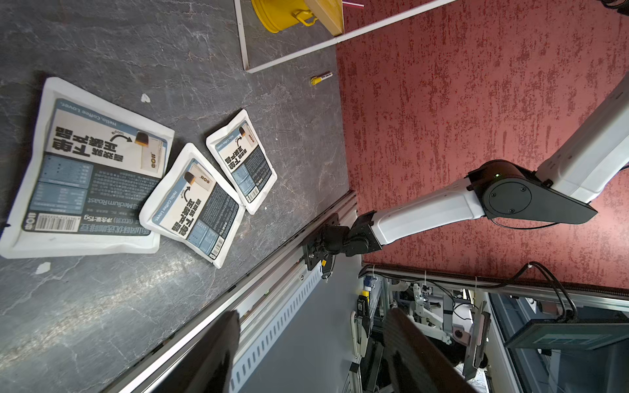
**Which is at less depth: the point at (322, 245) or the point at (431, 254)?**
The point at (322, 245)

**Which is at less depth: the point at (130, 298) or the point at (199, 297)?**
The point at (130, 298)

**Which is at less depth: the point at (105, 123) or the point at (525, 52)?**
The point at (105, 123)

**Looking at this photo, what's the depth of the point at (389, 315)?**
3.6 inches

**Kindly provide the distance between the point at (431, 254) and the point at (525, 52).**
22.9 inches

**How far is the point at (130, 298) from the point at (322, 245)?**
14.8 inches

